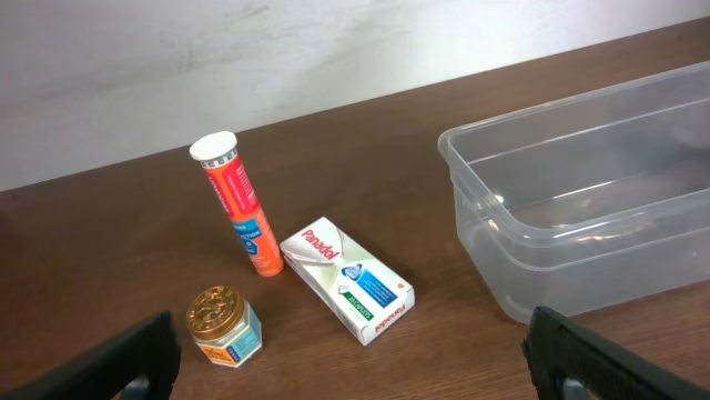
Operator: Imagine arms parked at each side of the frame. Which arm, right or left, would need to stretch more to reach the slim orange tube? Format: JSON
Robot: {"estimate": "right"}
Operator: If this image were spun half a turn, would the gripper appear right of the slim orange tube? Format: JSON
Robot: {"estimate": "no"}
